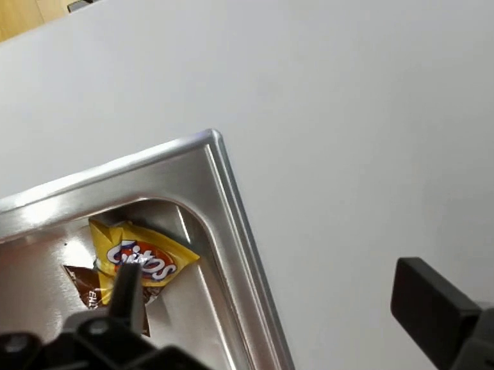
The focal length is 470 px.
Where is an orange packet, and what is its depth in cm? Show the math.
Pixel: (159, 246)
Edge pixels: (94, 263), (198, 255)
Apparent span = sqrt((198 - 94)^2 + (263 - 255)^2) = 104 px
True span ≈ 10.5 cm
Distance = focal length * true span / apparent span = 470 * 10.5 / 104 = 47.5 cm
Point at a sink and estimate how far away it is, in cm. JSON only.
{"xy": [64, 185], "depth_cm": 38.0}
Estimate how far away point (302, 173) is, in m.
0.35
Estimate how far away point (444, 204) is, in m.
0.34
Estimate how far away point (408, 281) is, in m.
0.15
